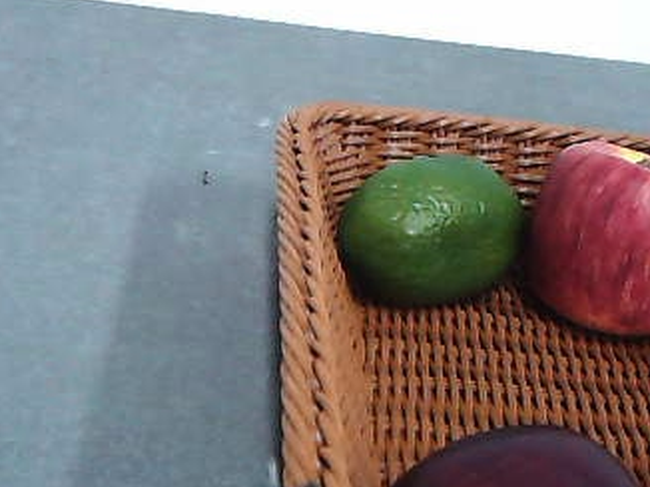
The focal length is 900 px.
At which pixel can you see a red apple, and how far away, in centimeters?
[627,236], 33.0 centimeters

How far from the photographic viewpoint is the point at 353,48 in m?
0.693

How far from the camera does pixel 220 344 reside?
13.60 inches

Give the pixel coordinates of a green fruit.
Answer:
[429,228]

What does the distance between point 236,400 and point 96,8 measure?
18.31 inches

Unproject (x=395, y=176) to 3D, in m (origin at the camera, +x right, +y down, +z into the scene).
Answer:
(0.027, -0.025, 0.346)

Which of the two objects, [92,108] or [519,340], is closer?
[519,340]

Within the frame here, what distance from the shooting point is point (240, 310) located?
367mm

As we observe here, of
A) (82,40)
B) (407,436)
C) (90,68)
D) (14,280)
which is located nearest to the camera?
(407,436)

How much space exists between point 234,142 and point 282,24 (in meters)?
0.238

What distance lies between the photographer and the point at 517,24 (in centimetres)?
73.5

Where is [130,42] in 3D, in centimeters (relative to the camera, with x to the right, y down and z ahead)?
(-13.6, -14.0, 63.8)

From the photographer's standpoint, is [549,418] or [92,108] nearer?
[549,418]

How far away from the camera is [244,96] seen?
57.6 cm

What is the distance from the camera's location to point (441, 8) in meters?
0.726

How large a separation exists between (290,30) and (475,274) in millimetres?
413

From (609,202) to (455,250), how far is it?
5.7 cm

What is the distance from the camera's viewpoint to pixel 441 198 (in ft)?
1.116

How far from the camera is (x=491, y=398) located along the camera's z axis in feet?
1.055
